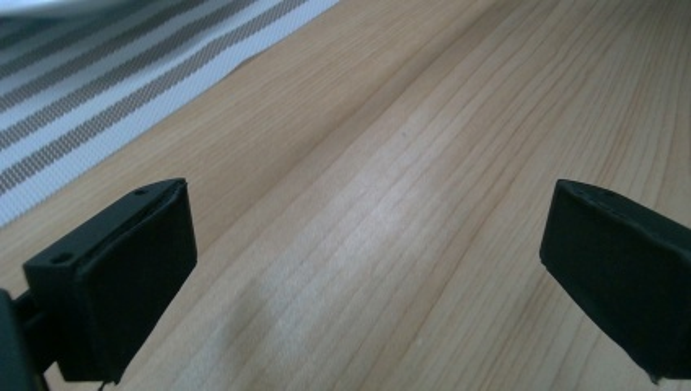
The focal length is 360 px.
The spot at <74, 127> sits 16cm from the camera.
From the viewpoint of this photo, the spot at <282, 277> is 13cm away.
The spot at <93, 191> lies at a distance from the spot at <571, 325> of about 19cm.
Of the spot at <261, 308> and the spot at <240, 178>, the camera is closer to the spot at <261, 308>.
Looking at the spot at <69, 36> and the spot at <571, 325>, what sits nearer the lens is the spot at <571, 325>.
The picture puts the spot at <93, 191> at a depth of 14cm.
